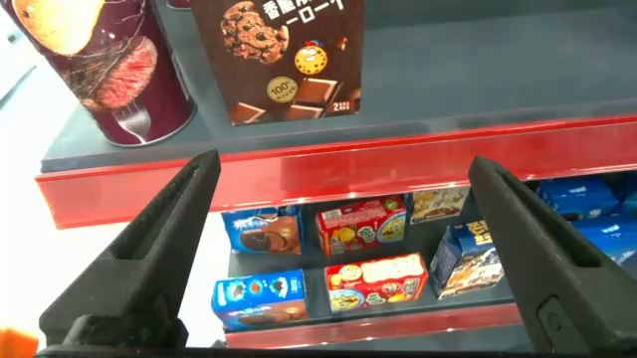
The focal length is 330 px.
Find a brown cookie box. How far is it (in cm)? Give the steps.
Location: (284, 55)
Endpoints: (210, 62), (361, 62)
Apparent size = 361 − 210 = 151 px
True size ≈ 8.6 cm
Distance from the camera = focal length × true size / apparent size = 330 × 8.6 / 151 = 18.8 cm
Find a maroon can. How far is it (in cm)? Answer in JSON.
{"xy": [113, 69], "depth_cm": 17.8}
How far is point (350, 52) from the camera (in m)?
0.18
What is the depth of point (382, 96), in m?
0.23
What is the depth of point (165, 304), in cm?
8.3
